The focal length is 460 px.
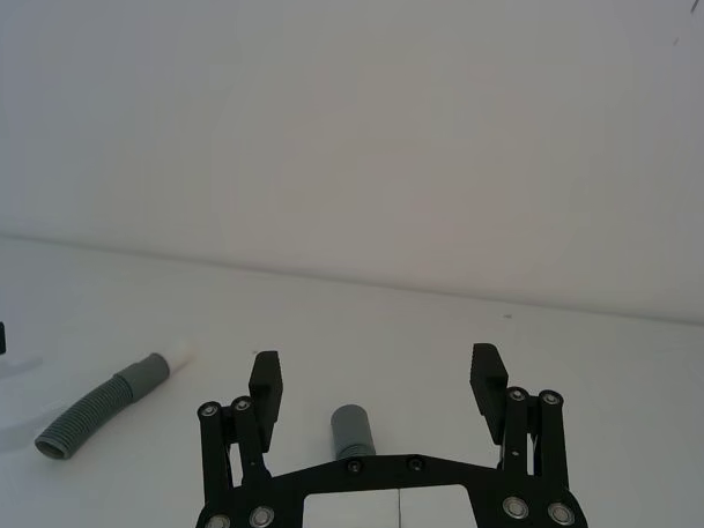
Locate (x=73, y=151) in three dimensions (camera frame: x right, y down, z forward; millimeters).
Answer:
(-359, -145, 586)

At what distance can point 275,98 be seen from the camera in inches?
20.04

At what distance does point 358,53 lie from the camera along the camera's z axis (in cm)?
47.2

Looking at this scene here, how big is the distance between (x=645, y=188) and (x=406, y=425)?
0.371 metres

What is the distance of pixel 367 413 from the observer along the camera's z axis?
389 mm

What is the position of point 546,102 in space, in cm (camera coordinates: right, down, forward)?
(20.1, -16.7, 46.8)

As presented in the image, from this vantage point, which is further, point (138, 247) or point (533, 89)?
point (138, 247)

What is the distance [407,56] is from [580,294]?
14.18 inches

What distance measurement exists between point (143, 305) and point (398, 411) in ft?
1.047

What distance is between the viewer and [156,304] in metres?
0.524

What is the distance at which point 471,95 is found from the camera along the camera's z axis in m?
0.476

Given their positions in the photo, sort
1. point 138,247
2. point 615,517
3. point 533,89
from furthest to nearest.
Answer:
point 138,247 → point 533,89 → point 615,517

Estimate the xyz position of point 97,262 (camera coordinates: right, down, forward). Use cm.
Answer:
(-33.7, -0.1, 60.1)

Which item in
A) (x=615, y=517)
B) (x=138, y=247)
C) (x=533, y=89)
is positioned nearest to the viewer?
(x=615, y=517)

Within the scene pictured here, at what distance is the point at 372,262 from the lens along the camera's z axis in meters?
0.594

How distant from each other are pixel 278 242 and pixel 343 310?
0.485ft

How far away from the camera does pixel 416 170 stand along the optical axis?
0.525 m

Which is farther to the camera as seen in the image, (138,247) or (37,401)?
(138,247)

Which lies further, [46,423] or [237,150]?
[237,150]

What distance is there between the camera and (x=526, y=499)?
0.106m

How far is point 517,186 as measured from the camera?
1.696 ft

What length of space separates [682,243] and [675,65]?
20.0cm

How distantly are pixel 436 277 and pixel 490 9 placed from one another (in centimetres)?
30.7
